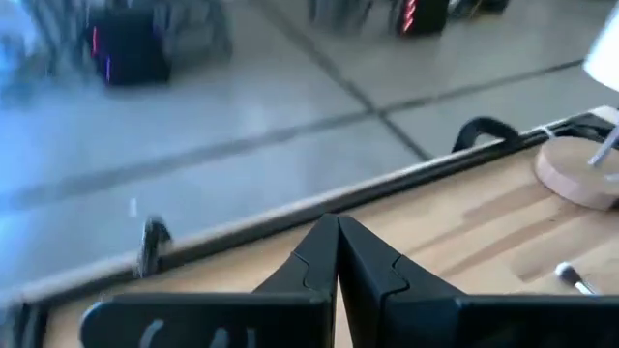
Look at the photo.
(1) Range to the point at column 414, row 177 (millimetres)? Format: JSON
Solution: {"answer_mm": 477}
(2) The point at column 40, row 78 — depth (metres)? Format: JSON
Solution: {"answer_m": 2.085}
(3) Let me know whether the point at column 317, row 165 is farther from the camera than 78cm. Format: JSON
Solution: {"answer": true}
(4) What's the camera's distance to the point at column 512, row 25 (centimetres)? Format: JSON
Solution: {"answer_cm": 299.1}
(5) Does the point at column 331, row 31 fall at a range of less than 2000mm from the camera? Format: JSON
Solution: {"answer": false}
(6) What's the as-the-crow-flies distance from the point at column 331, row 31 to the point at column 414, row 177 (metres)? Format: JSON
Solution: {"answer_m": 2.664}
